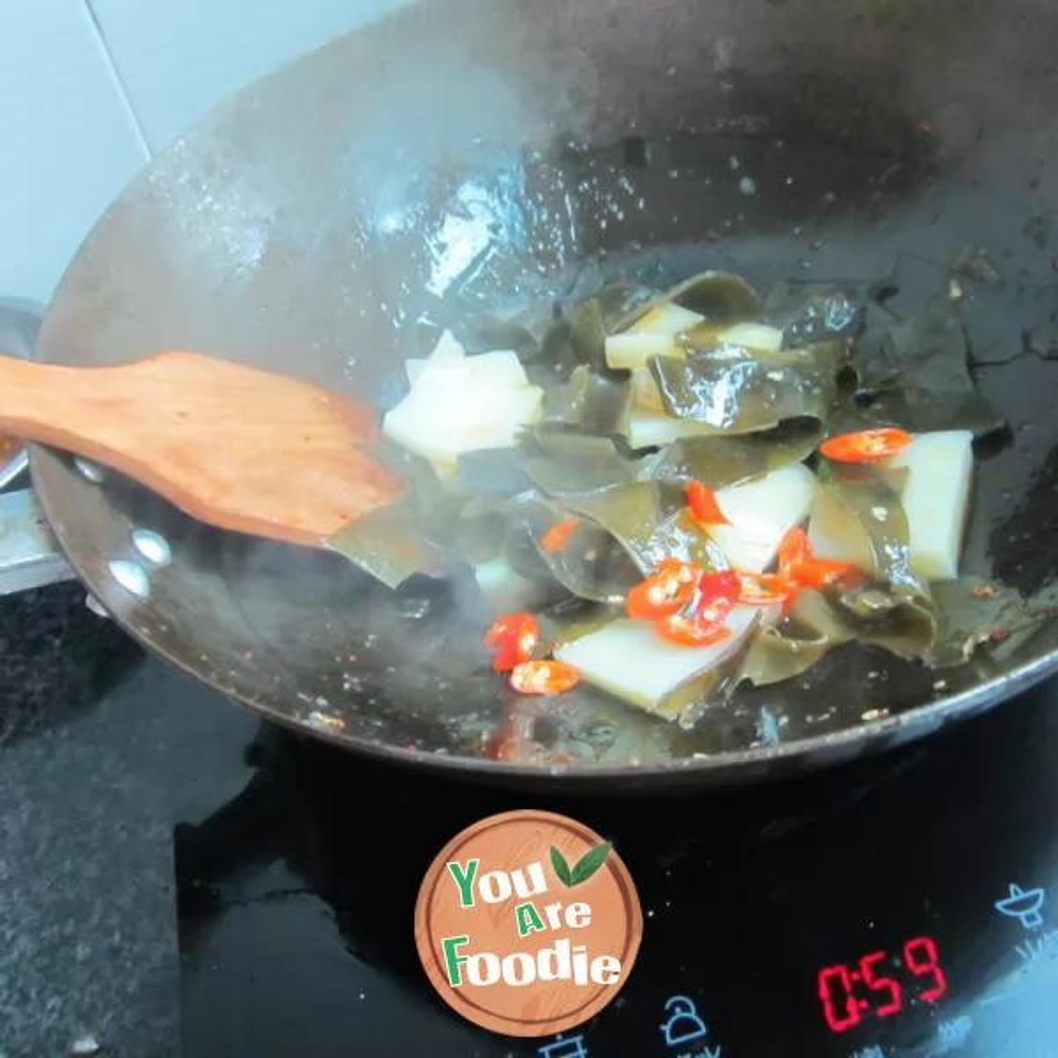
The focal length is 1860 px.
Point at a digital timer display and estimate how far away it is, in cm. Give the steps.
Position in the image: (882, 984)
Edges: (824, 1004), (938, 963)
Apparent size = √((938 - 824)² + (1004 - 963)²) = 121 px
Physical size ≈ 2.8 cm
Depth = focal length × physical size / apparent size = 1860 × 2.8 / 121 = 43.0 cm
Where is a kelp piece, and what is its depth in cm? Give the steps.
Position in the image: (882, 559)
Edges: (841, 466), (910, 656)
Apparent size = √((910 - 841)² + (656 - 466)²) = 202 px
Physical size ≈ 5.4 cm
Depth = focal length × physical size / apparent size = 1860 × 5.4 / 202 = 49.7 cm
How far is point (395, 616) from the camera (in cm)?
52.2
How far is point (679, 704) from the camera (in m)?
0.479
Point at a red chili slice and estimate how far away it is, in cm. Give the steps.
Position in the image: (812, 566)
Edges: (780, 552), (863, 582)
Apparent size = √((863 - 780)² + (582 - 552)²) = 88 px
Physical size ≈ 2.4 cm
Depth = focal length × physical size / apparent size = 1860 × 2.4 / 88 = 50.7 cm
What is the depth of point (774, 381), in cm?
54.1
